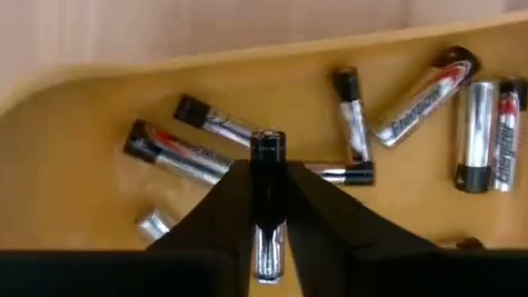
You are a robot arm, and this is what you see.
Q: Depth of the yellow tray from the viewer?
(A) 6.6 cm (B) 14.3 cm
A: B
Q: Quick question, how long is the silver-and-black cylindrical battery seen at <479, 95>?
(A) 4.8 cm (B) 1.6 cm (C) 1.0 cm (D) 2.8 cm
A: A
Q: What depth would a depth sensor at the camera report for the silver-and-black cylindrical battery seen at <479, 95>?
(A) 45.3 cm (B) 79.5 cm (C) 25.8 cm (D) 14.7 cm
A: D
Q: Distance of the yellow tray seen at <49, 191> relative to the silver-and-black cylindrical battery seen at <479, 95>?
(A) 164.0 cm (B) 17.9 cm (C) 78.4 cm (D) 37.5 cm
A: B
